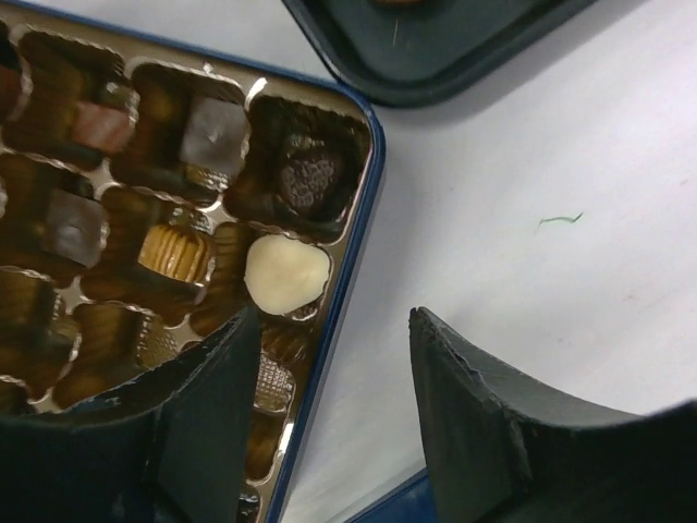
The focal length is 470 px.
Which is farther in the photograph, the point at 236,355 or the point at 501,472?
the point at 236,355

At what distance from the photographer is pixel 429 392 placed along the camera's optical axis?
10.9 cm

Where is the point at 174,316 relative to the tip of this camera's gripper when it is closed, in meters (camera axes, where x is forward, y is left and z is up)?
(0.024, 0.060, -0.003)

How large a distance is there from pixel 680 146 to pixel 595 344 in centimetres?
8.7

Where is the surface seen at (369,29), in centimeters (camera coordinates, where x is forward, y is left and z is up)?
(19.6, -0.9, 9.6)

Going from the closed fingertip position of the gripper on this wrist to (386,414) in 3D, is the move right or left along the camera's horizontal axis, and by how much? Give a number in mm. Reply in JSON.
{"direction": "right", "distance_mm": 21}

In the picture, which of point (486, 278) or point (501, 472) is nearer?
point (501, 472)

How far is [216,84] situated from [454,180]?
3.99 inches

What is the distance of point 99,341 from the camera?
0.182 meters

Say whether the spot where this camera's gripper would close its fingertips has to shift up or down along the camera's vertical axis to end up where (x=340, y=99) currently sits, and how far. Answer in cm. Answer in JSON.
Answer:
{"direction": "up", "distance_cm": 7.1}

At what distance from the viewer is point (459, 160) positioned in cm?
19.8

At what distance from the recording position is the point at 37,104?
0.174 metres

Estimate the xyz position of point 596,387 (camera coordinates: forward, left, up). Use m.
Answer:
(0.199, -0.104, -0.053)

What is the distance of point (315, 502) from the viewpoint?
0.212 meters

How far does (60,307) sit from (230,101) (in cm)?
11.2

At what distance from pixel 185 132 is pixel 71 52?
0.159 feet

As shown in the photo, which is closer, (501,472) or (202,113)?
(501,472)

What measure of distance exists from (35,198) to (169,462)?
0.159m

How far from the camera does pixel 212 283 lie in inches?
7.04

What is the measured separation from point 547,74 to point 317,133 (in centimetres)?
9.8

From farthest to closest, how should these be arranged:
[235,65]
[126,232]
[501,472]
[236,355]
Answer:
[126,232] → [235,65] → [236,355] → [501,472]

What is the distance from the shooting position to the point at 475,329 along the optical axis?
7.93 inches

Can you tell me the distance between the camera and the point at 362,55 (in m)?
0.196

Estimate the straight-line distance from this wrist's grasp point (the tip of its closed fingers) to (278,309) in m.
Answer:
0.036

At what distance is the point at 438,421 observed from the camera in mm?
99

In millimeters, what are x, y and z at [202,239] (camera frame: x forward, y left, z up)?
(181, 57, 9)

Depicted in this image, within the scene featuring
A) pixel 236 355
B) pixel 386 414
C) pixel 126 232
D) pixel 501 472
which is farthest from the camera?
pixel 386 414
